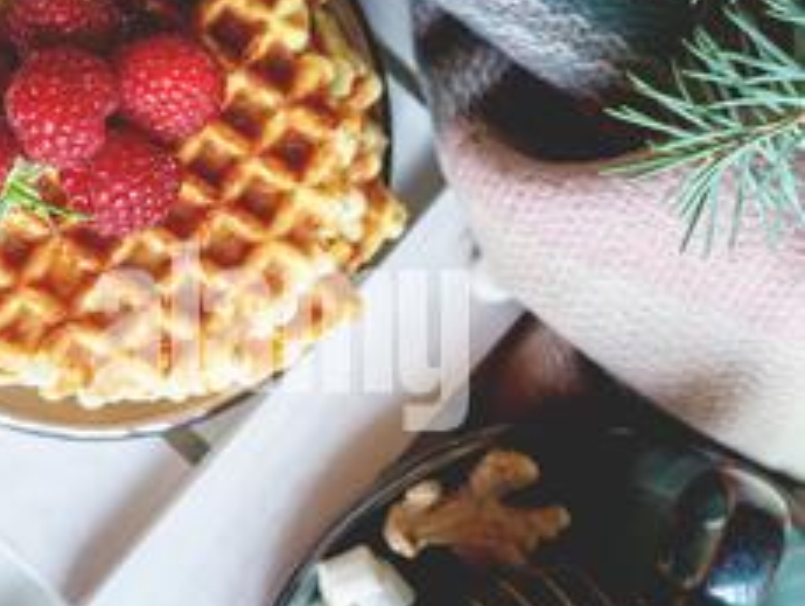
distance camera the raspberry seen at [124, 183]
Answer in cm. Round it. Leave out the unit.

57

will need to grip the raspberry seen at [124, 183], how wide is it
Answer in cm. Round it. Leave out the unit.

2

